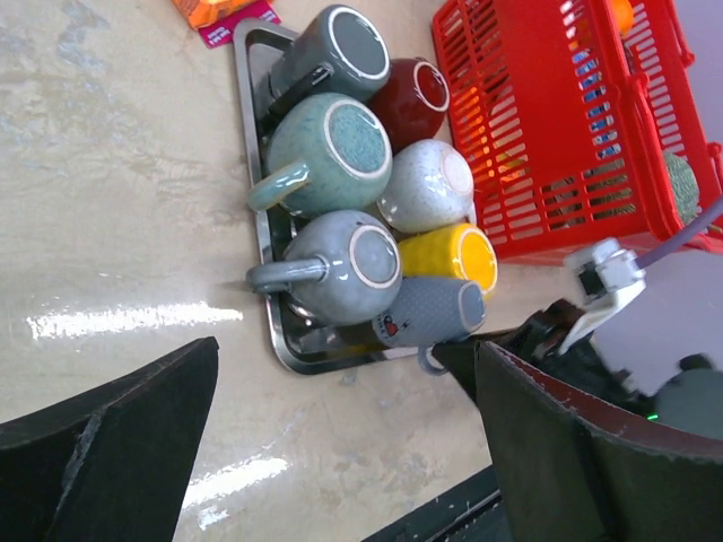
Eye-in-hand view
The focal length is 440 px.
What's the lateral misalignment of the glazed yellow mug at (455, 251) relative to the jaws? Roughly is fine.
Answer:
right 93 millimeters
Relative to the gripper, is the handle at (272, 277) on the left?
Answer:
yes
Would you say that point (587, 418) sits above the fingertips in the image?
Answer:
no
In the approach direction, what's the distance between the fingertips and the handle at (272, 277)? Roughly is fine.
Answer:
around 131 millimeters
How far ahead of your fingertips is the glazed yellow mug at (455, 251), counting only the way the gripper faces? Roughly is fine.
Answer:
around 216 millimeters
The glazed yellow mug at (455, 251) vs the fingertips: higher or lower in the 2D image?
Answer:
higher
